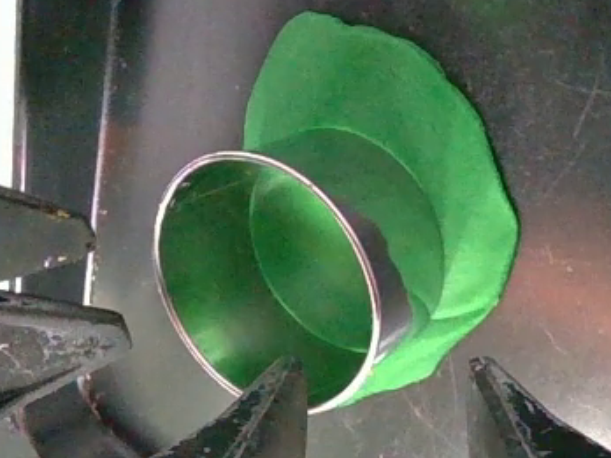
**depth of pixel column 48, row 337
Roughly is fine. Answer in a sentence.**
The camera sees pixel column 48, row 337 at a depth of 19 cm.

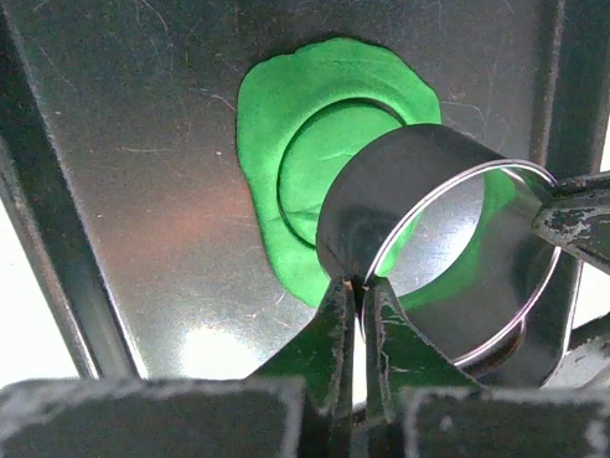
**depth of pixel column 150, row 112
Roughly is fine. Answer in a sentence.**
The camera sees pixel column 150, row 112 at a depth of 19 cm.

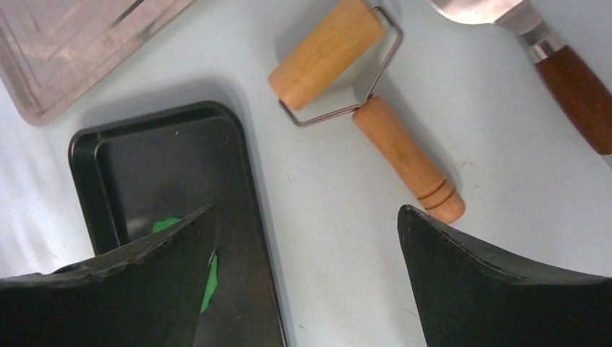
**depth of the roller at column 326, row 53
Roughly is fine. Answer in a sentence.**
The camera sees the roller at column 326, row 53 at a depth of 23 cm.

